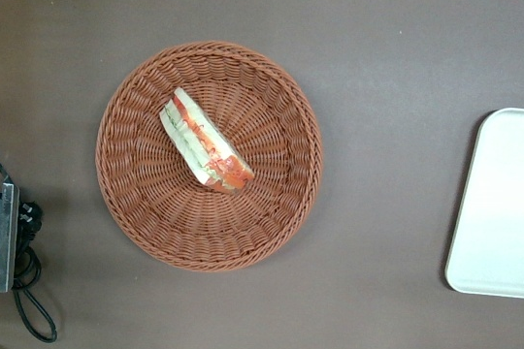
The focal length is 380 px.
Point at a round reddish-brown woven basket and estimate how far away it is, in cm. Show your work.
Position in the image: (286, 200)
Opposite edges: (193, 44), (225, 269)
Apparent size = √((225 - 193)² + (269 - 44)²) = 227 px
Real size ≈ 29.1 cm
Distance = focal length × real size / apparent size = 380 × 29.1 / 227 = 48.7 cm
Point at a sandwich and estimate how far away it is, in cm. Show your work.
Position in the image: (204, 147)
Opposite edges: (185, 158), (218, 130)
Apparent size = √((218 - 185)² + (158 - 130)²) = 43 px
Real size ≈ 5.0 cm
Distance = focal length × real size / apparent size = 380 × 5.0 / 43 = 44.2 cm
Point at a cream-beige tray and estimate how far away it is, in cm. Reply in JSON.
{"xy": [499, 209], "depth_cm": 53.6}
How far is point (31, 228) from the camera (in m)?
0.555
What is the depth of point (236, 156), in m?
0.414
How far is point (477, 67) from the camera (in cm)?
49.7
